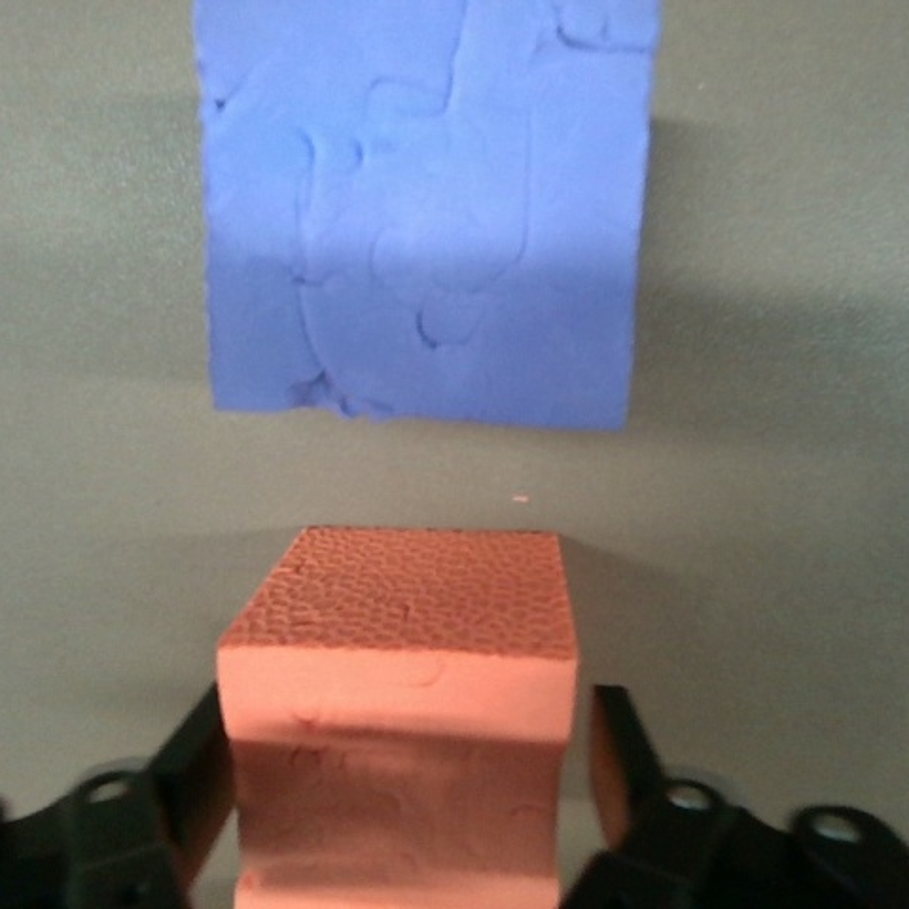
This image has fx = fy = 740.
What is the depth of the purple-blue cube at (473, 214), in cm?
10.4
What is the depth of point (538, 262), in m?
0.103
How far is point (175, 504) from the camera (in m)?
0.176
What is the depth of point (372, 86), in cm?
9.8
